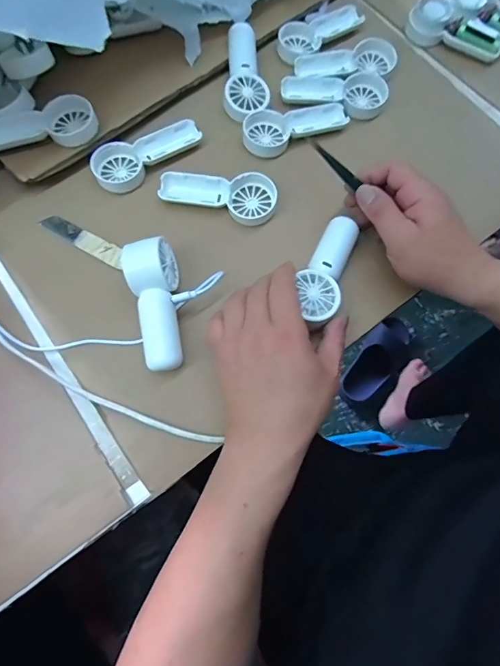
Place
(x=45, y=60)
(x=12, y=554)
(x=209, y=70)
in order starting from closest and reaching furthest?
(x=12, y=554) → (x=45, y=60) → (x=209, y=70)

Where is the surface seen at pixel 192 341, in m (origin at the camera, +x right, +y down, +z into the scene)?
(-0.051, 0.008, 0.358)

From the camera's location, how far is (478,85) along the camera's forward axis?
44.7 cm

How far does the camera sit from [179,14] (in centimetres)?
40.5

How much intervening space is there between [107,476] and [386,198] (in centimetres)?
32.2

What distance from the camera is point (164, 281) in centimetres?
32.8

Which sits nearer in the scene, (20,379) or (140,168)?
(20,379)

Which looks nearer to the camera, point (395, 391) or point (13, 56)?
point (13, 56)

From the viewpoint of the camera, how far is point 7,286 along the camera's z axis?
14.40 inches

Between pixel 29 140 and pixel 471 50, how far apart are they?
48.6cm

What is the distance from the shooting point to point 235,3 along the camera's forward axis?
41.0 cm

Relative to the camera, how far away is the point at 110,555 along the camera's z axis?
0.884 metres

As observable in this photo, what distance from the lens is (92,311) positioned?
14.22 inches

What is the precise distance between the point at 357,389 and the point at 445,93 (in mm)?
756

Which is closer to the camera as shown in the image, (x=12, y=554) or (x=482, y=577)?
(x=482, y=577)

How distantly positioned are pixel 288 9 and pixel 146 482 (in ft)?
1.839

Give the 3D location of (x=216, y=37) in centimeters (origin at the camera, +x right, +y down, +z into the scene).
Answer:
(-3.6, -31.8, 42.7)

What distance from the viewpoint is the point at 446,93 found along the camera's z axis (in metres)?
0.450

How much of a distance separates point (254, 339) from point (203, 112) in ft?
0.860

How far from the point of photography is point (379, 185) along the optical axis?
349mm

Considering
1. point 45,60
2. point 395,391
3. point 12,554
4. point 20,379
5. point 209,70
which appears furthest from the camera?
point 395,391

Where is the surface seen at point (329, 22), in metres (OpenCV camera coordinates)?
(0.090, -0.354, 0.450)

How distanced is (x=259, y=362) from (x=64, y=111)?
314 mm
